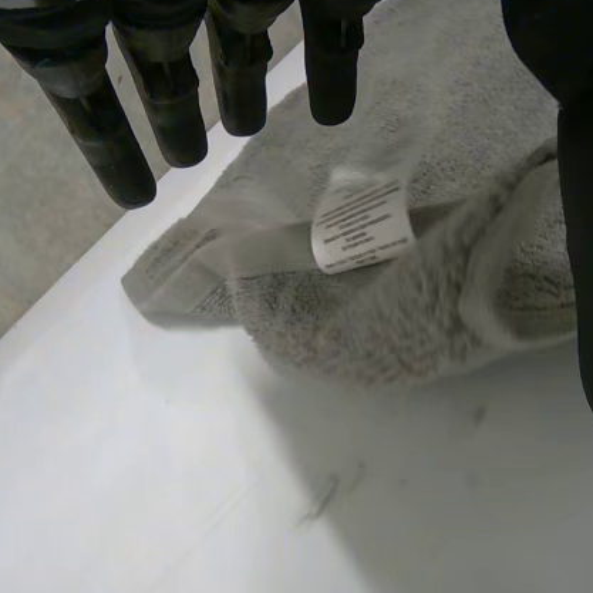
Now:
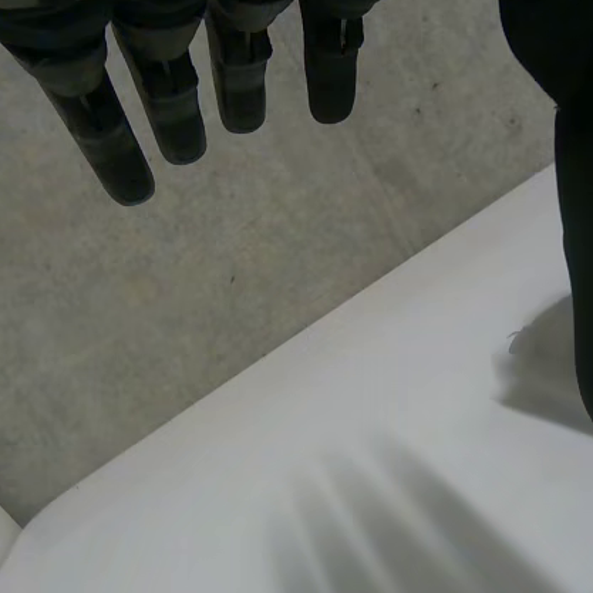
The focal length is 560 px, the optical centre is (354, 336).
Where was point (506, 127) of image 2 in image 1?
out of view
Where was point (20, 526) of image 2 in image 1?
out of view
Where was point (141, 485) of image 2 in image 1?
[78, 302]
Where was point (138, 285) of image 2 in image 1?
[13, 98]
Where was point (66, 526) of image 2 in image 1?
[14, 357]
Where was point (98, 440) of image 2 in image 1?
[23, 277]
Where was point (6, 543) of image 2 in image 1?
out of view
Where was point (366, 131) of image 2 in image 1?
out of view
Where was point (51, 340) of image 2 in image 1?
out of view
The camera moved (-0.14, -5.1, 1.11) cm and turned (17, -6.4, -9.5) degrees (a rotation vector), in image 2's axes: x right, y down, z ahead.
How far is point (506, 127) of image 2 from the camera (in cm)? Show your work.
Same point in image 1: out of view, so can't triangulate
Estimated depth ≈ 73.2 cm
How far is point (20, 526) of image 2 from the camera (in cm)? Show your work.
Same point in image 1: out of view, so can't triangulate
Estimated depth ≈ 63.4 cm
